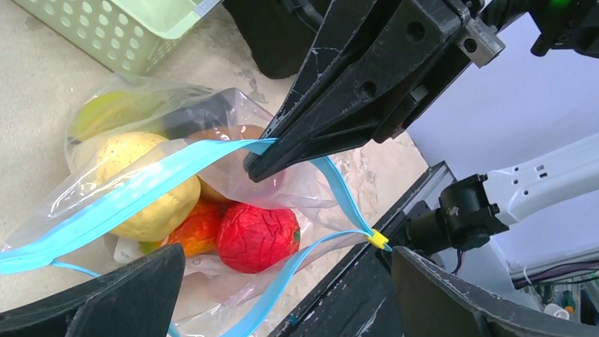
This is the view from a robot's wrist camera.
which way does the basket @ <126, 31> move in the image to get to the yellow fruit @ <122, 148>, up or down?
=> down
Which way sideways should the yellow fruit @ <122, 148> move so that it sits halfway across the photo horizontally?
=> right
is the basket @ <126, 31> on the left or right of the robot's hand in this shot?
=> left
